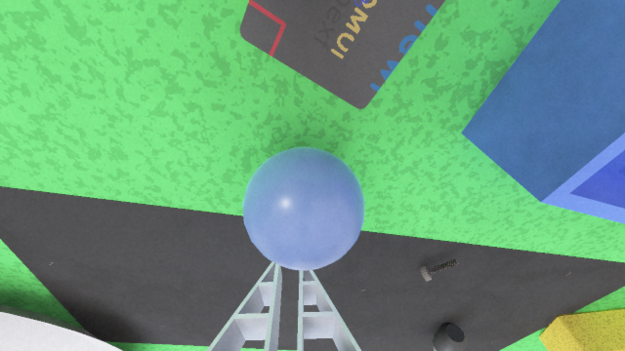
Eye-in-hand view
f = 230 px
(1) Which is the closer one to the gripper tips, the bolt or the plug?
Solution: bolt
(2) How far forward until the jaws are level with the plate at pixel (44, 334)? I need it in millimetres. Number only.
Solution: 17
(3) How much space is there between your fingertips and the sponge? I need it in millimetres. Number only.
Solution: 282
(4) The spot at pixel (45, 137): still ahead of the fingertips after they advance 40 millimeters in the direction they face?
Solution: Nope
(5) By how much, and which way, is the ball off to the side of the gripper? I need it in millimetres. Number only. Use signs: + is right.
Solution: +9
